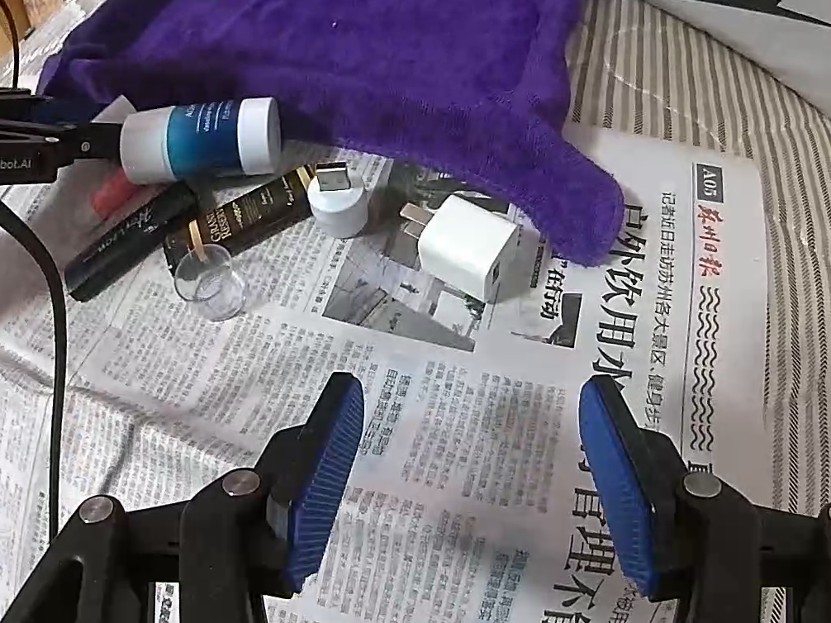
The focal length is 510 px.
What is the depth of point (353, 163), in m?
0.229
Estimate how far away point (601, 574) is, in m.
0.133
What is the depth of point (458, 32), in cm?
27.4
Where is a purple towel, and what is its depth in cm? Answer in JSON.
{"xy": [344, 19], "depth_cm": 28.5}
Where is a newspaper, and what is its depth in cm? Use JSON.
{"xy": [467, 620], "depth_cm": 13.0}
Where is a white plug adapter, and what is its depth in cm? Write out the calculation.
Pixel: (467, 243)
Edges: (438, 277), (473, 203)
Span in the image = sqrt((473 - 438)^2 + (277 - 203)^2) = 82 px
True span ≈ 3.0 cm
Distance from the camera = focal length * true span / span in the image = 510 * 3.0 / 82 = 18.7 cm
